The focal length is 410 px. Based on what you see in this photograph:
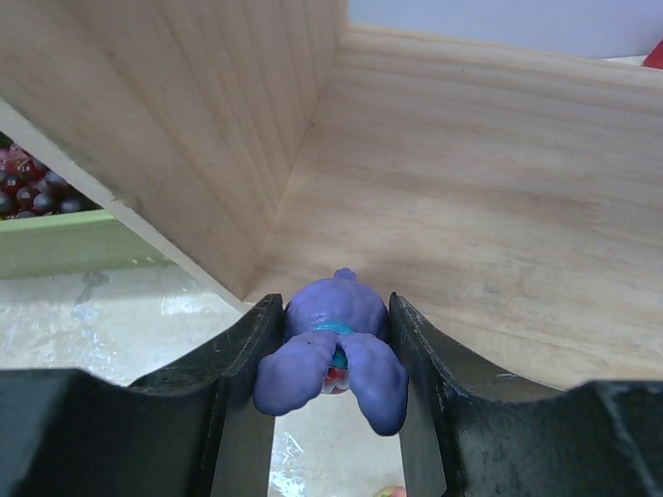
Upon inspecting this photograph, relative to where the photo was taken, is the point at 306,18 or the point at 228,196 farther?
the point at 306,18

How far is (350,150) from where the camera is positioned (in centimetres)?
23.2

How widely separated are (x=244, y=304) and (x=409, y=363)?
0.415ft

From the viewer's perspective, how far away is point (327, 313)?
127mm

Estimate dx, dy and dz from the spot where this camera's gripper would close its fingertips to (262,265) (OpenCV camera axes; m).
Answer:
(-0.038, -0.012, 0.061)

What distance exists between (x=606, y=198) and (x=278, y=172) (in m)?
0.172

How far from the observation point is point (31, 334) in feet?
1.401

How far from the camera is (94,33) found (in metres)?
0.083

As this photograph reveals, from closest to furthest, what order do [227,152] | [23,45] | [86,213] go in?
1. [23,45]
2. [227,152]
3. [86,213]

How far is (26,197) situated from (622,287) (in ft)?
1.578

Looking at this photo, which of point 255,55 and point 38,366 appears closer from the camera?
point 255,55

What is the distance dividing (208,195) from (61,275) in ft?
1.316

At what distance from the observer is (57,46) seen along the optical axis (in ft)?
0.250

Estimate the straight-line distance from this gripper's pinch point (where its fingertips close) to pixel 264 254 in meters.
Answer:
0.076

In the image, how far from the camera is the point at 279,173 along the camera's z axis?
211 millimetres

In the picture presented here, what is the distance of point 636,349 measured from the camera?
185 mm

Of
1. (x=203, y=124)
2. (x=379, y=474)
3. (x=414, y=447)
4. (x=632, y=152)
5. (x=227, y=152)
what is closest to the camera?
(x=414, y=447)

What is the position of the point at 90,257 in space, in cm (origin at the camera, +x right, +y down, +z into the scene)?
(-23.6, 0.2, 38.3)

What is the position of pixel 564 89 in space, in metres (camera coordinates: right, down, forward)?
(0.132, -0.097, 0.237)

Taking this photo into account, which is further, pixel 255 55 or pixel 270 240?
pixel 270 240

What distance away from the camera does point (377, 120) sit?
9.36 inches

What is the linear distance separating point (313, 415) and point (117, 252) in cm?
23.6

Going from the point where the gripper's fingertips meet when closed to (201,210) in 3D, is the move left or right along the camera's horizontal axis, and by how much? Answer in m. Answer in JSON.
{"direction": "left", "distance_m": 0.048}

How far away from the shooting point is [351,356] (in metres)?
0.105

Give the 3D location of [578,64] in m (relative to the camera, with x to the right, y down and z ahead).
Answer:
(0.144, -0.115, 0.243)

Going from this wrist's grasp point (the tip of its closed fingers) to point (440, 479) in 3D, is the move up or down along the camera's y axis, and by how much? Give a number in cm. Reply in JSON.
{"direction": "down", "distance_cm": 2.2}

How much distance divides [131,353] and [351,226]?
318 millimetres
